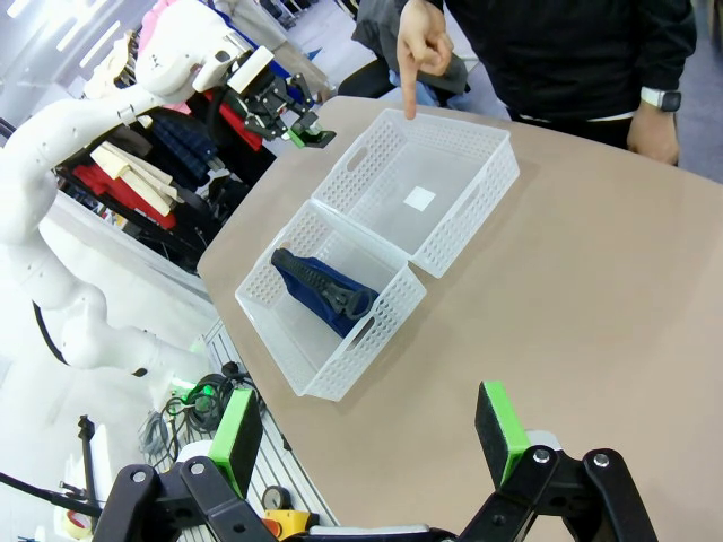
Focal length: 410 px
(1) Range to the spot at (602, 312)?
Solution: 37.9 centimeters
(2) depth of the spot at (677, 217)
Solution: 36.3 centimeters
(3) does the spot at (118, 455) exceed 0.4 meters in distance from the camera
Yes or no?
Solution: yes
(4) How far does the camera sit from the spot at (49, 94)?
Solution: 386.8 centimeters
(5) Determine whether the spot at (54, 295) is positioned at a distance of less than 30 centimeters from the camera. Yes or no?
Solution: no
